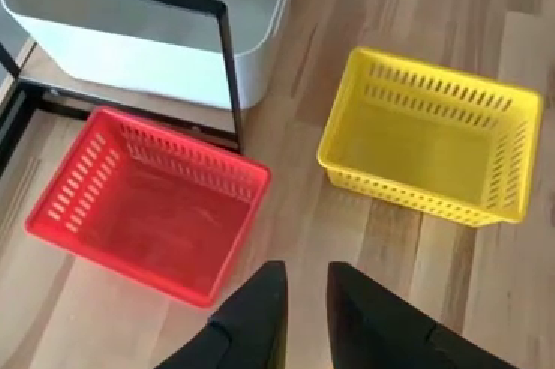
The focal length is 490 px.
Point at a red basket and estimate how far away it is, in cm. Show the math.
Position in the image: (149, 204)
Edge pixels: (61, 163), (242, 241)
Size in the image = √((242 - 61)² + (241 - 163)²) = 197 px
Physical size ≈ 15.2 cm
Depth = focal length × physical size / size in the image = 490 × 15.2 / 197 = 37.8 cm
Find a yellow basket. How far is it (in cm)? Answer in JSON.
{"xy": [428, 144], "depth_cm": 42.4}
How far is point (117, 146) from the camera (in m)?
0.412
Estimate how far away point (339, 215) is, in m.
0.405
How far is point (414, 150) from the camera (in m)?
0.423
